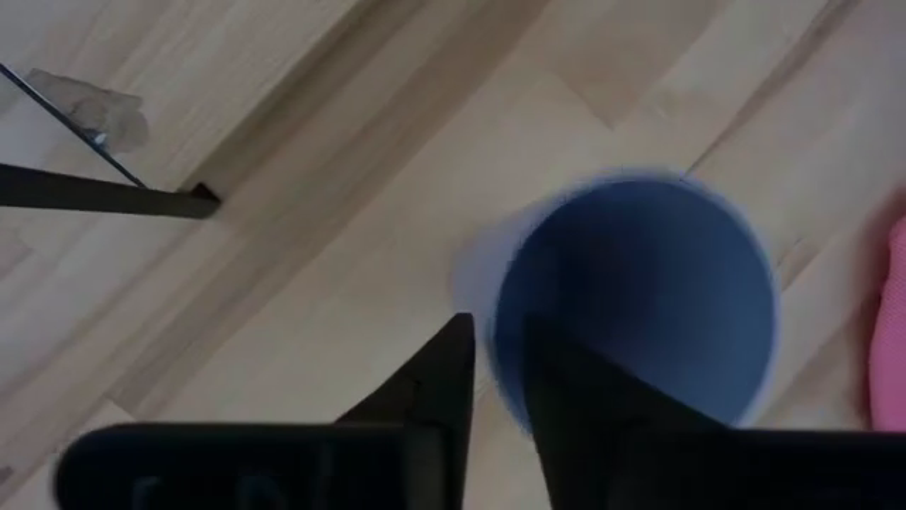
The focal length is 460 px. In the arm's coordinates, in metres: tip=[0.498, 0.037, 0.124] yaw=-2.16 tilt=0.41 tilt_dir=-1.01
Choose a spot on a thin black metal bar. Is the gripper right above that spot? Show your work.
Thin black metal bar: at (33, 189)
Where the gripper would land: (433, 302)
Error right in the picture ≈ -0.107 m
Error up in the picture ≈ 0.036 m
Picture right, in the arm's axes = (cos(yaw), sin(yaw)) = (cos(-2.16), sin(-2.16)) = (-0.556, -0.831)
Picture up, in the arm's axes = (-sin(yaw), cos(yaw)) = (0.831, -0.556)
Move = error right * picture right + error up * picture up = -0.107 * (-0.556, -0.831) + 0.036 * (0.831, -0.556) = (0.089, 0.069) m
Goal = tip + move = (0.498, 0.037) + (0.089, 0.069) = (0.587, 0.106) m
Length of the move = sqrt(0.089^2 + 0.069^2) = 0.113 m
Lined up (within 0.02 m)? 0.113 >= 0.02, so no
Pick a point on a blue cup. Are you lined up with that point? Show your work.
Blue cup: at (633, 262)
Where the gripper would land: (433, 302)
Error right in the picture ≈ 0.062 m
Error up in the picture ≈ 0.019 m
Picture right, in the arm's axes = (cos(yaw), sin(yaw)) = (cos(-2.16), sin(-2.16)) = (-0.556, -0.831)
Picture up, in the arm's axes = (-sin(yaw), cos(yaw)) = (0.831, -0.556)
Move = error right * picture right + error up * picture up = 0.062 * (-0.556, -0.831) + 0.019 * (0.831, -0.556) = (-0.019, -0.062) m
Goal = tip + move = (0.498, 0.037) + (-0.019, -0.062) = (0.479, -0.025) m
Length of the move = sqrt((-0.019)^2 + (-0.062)^2) = 0.065 m
Lined up (within 0.02 m)? 0.065 >= 0.02, so no
